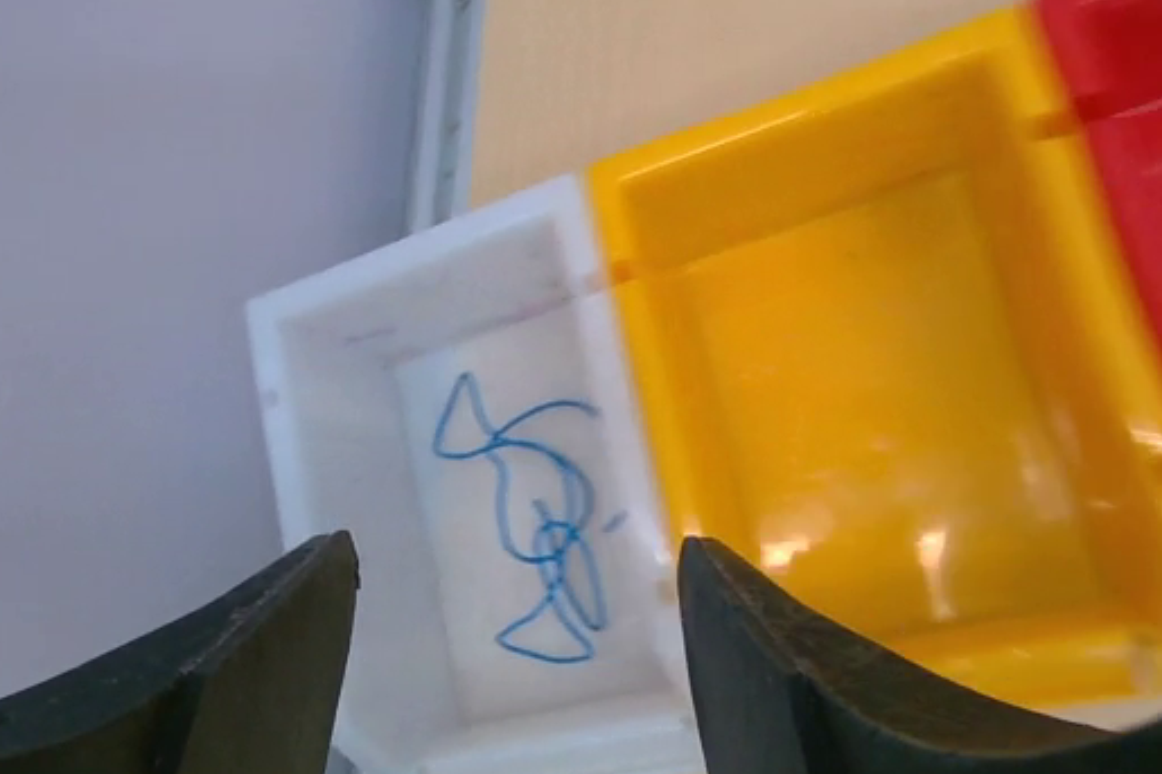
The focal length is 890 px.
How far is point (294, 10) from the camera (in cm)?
32.1
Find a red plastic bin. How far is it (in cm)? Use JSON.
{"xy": [1158, 34], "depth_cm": 23.0}
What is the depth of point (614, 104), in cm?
34.1
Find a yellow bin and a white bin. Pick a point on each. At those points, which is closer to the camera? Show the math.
Yellow bin: pixel (912, 402), depth ≈ 28.1 cm
White bin: pixel (506, 522), depth ≈ 32.7 cm
Depths: 28.1 < 32.7
Closer to the camera: yellow bin
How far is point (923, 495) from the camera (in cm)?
27.9
